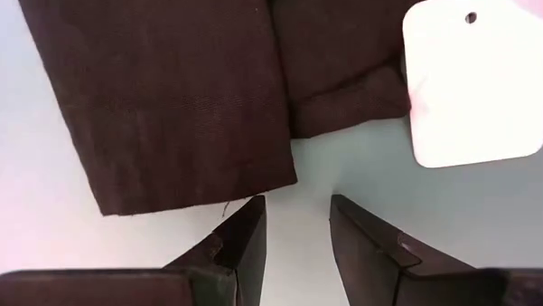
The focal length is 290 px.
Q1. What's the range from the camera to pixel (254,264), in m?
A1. around 0.079 meters

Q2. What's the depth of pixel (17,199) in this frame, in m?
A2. around 0.185 meters

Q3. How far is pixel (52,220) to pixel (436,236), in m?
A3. around 0.218 meters

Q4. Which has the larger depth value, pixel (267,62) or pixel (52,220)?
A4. pixel (52,220)

